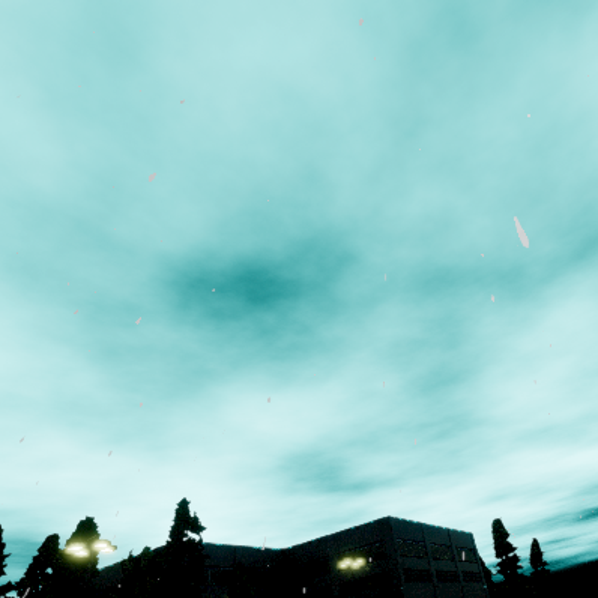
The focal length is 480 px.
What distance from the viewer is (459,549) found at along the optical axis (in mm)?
60557

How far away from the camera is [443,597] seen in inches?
2028

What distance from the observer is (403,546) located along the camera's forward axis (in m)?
50.5

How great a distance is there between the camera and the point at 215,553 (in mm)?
51047

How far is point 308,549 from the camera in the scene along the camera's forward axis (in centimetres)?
5587

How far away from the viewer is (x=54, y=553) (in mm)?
49805

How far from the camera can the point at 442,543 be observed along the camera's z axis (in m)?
57.6
